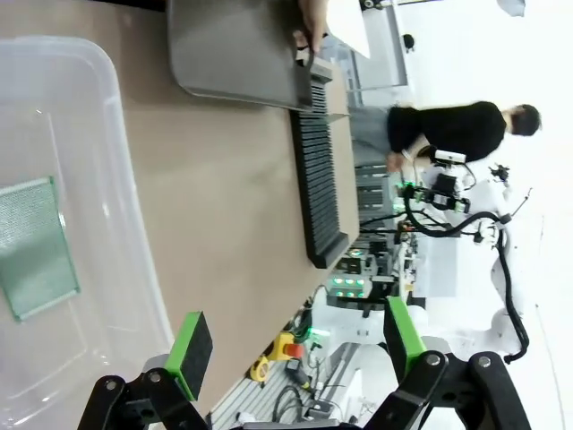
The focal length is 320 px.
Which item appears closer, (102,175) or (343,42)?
(102,175)

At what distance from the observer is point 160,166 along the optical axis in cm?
38.5

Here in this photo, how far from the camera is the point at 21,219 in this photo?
0.227m

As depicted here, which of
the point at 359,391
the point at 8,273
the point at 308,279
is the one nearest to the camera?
the point at 8,273

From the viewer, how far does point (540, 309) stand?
131.65 inches

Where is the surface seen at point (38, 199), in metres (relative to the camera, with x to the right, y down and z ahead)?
(-0.234, -0.019, 0.243)

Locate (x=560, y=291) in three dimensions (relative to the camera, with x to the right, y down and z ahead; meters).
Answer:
(3.990, 1.049, 3.442)

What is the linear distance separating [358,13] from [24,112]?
58.17 inches

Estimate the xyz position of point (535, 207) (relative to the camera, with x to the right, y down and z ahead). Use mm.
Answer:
(3291, -163, 3397)

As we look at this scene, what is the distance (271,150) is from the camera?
0.617m

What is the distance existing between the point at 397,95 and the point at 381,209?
1827 millimetres

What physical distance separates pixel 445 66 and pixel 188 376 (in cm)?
434.9

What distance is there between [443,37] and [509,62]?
0.896 metres

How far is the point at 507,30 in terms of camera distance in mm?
2767

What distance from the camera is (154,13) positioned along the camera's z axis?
0.348m

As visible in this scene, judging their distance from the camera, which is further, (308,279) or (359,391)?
(359,391)

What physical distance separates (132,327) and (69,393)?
11.4 cm

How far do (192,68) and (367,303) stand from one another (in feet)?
9.725

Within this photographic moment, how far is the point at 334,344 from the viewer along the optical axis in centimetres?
102.4

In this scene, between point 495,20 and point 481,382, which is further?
point 495,20

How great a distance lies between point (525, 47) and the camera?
2.729 m

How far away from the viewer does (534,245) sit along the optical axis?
11.648ft

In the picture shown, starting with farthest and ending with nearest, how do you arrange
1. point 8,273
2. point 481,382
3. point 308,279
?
point 308,279 > point 8,273 > point 481,382
